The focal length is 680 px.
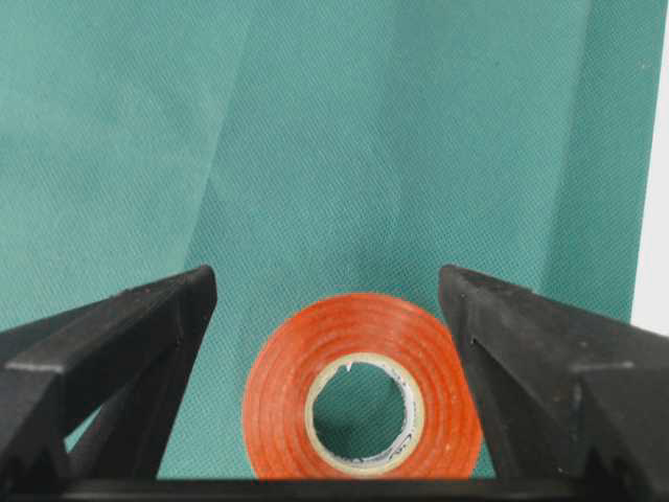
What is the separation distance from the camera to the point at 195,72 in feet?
0.79

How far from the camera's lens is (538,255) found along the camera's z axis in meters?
0.24

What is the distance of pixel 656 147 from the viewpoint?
0.806 ft

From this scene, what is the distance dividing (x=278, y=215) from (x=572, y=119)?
11.3 centimetres

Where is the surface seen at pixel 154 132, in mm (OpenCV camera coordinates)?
(-61, -44, 235)

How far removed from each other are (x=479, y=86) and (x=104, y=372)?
190 millimetres

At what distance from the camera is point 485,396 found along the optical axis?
0.416ft

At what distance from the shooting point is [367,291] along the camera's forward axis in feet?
0.76

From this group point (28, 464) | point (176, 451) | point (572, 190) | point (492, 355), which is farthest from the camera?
point (572, 190)

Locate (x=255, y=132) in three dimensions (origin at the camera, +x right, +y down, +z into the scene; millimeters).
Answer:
(-26, -45, 238)

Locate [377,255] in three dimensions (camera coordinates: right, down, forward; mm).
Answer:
(16, -2, 233)

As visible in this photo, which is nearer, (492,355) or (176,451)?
(492,355)

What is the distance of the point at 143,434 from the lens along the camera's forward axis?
0.12 m

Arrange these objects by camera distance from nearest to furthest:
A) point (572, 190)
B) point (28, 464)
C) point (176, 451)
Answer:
1. point (28, 464)
2. point (176, 451)
3. point (572, 190)

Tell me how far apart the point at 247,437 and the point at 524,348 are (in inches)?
4.67

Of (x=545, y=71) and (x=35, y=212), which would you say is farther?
(x=545, y=71)

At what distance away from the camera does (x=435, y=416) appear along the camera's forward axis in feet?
0.68

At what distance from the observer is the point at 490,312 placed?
120mm

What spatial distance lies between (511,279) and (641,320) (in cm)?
4.7

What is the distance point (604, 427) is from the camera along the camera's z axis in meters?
0.08

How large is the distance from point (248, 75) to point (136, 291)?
0.13m

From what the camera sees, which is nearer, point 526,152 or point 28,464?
point 28,464

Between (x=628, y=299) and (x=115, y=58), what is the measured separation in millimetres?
199
